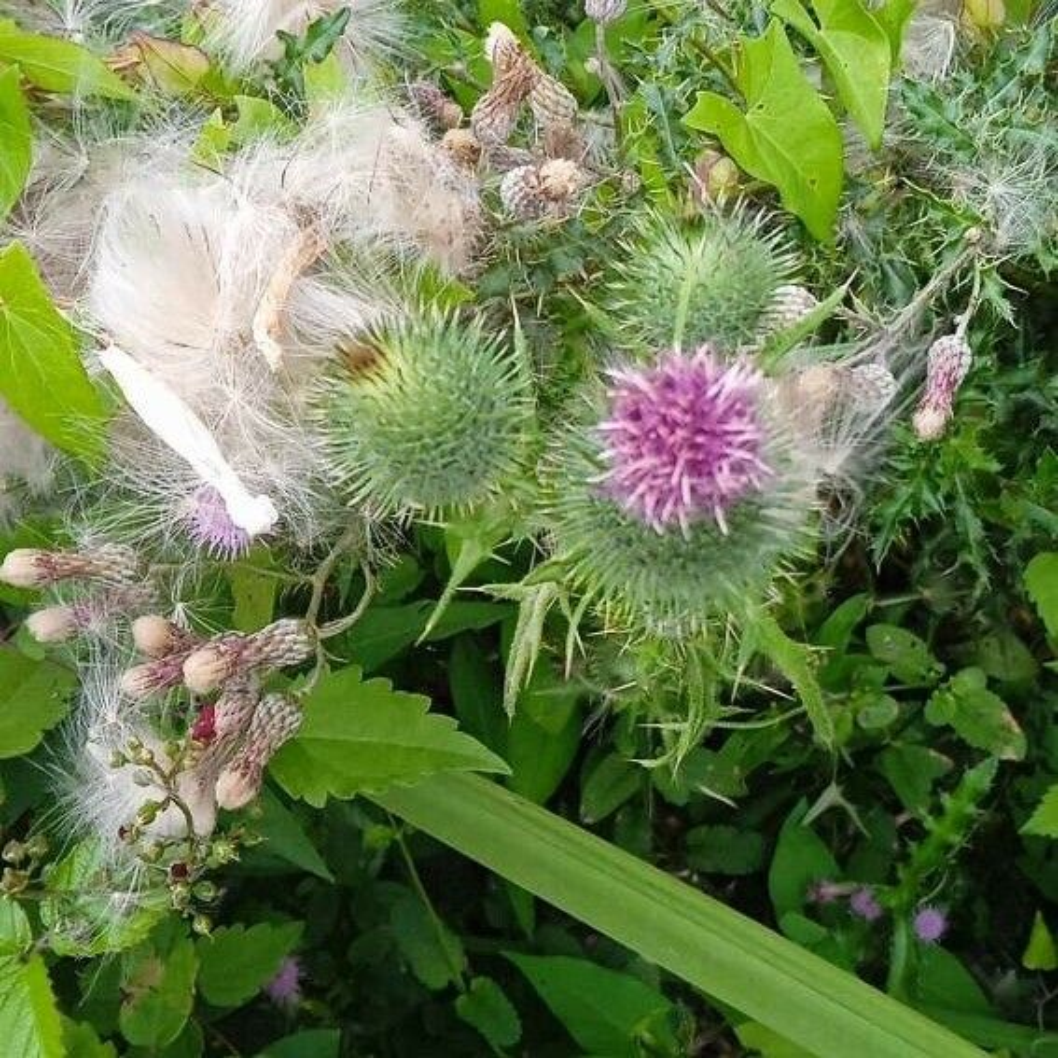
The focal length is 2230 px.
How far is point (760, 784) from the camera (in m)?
0.48
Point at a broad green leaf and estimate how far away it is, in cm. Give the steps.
Location: (370, 741)
Endpoints: (273, 758), (497, 756)
Size in pixels = sqrt((497 - 273)^2 + (758 - 756)^2) = 224 px
Physical size ≈ 3.8 cm
Distance from the camera = focal length * physical size / size in pixels = 2230 * 3.8 / 224 = 37.8 cm
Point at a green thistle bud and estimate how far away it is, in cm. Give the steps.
Location: (428, 415)
Endpoints: (334, 469), (521, 359)
Size in pixels = sqrt((521 - 334)^2 + (469 - 359)^2) = 217 px
Physical size ≈ 3.4 cm
Distance from the camera = focal length * physical size / size in pixels = 2230 * 3.4 / 217 = 34.9 cm
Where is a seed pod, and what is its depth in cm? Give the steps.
Location: (247, 654)
Endpoints: (183, 674), (312, 635)
Size in pixels = sqrt((312 - 183)^2 + (674 - 635)^2) = 135 px
Physical size ≈ 2.2 cm
Distance from the camera = focal length * physical size / size in pixels = 2230 * 2.2 / 135 = 36.3 cm
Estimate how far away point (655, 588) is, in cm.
33.9
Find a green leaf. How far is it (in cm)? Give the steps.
Location: (670, 920)
Endpoints: (390, 792), (978, 1055)
Size in pixels = sqrt((978 - 390)^2 + (1055 - 792)^2) = 644 px
Physical size ≈ 11.3 cm
Distance from the camera = focal length * physical size / size in pixels = 2230 * 11.3 / 644 = 39.1 cm
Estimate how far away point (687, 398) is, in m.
0.32
